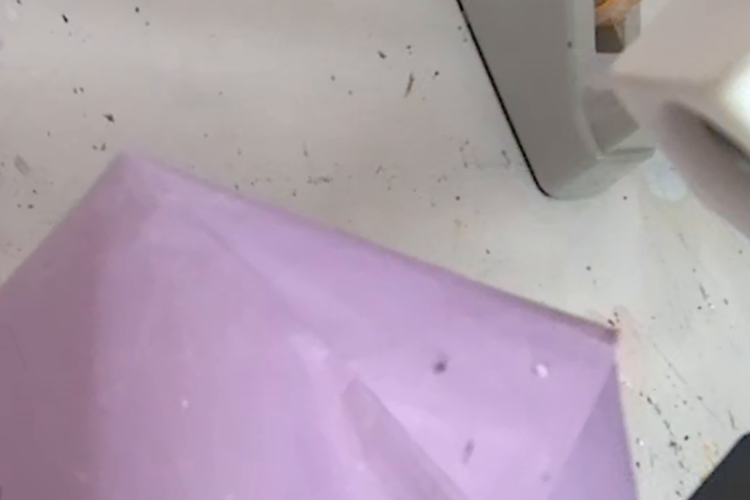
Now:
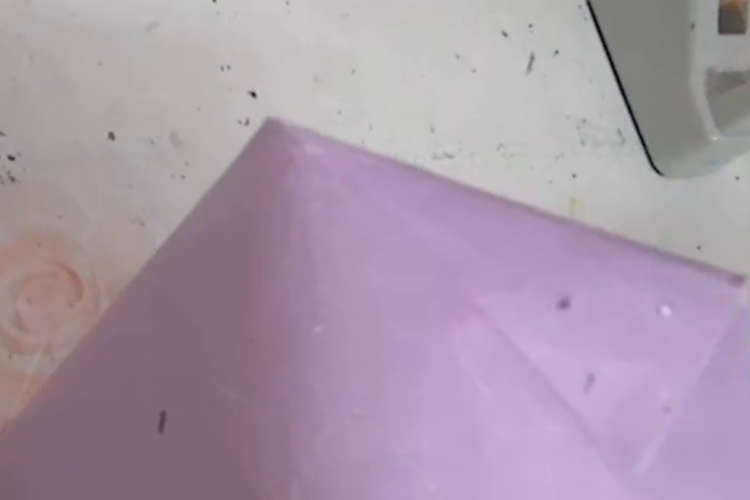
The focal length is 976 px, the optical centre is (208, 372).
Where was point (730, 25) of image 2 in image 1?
[607, 43]
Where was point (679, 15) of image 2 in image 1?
[557, 34]
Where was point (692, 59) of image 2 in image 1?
[572, 79]
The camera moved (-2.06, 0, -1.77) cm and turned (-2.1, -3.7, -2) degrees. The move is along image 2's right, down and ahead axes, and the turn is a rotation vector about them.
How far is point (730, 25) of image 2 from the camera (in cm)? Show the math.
In image 1: (607, 43)
Lens distortion: small, but non-square pixels can throw off triangulation
Depth by eye ≈ 37.7 cm
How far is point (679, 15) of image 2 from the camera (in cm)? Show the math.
In image 1: (557, 34)
Lens distortion: small, but non-square pixels can throw off triangulation
Depth by eye ≈ 36.5 cm
